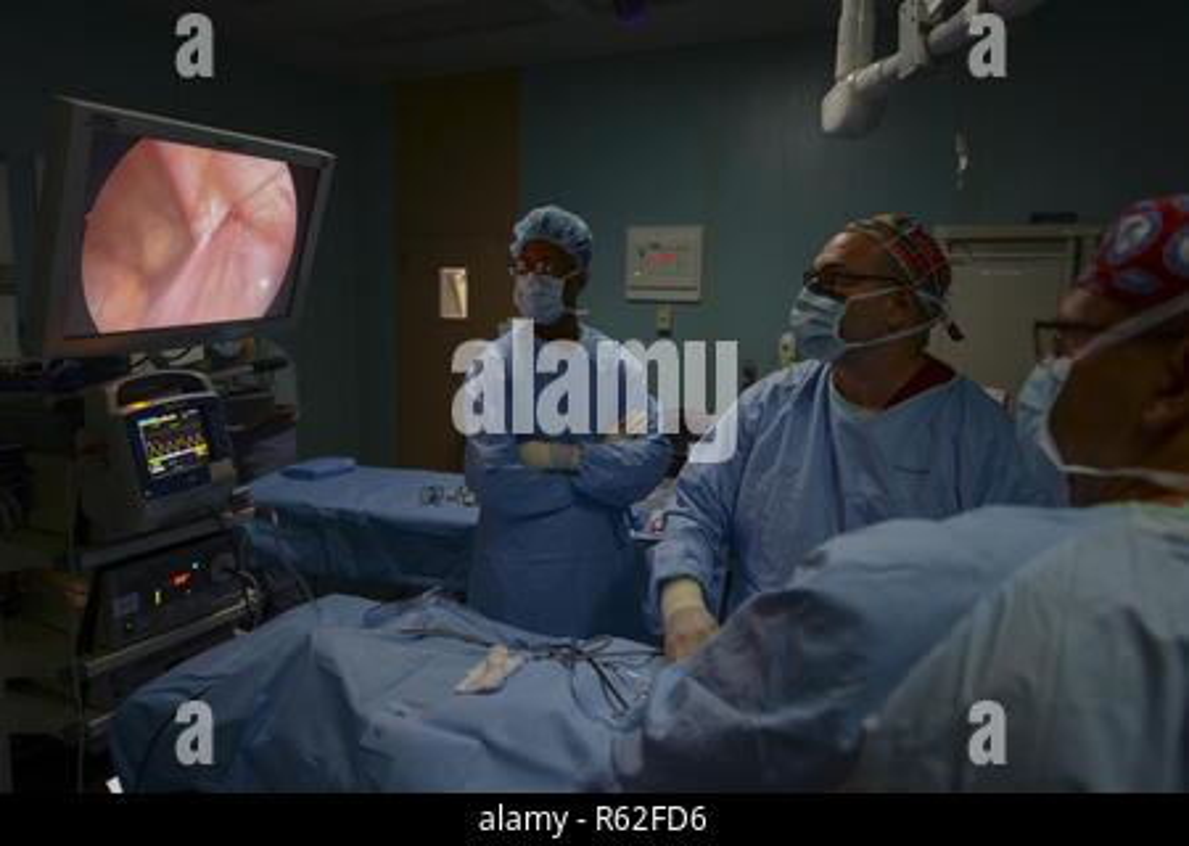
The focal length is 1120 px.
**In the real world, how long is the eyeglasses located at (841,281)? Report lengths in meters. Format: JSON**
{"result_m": 0.16}

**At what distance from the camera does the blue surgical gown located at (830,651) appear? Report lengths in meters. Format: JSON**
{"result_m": 1.08}

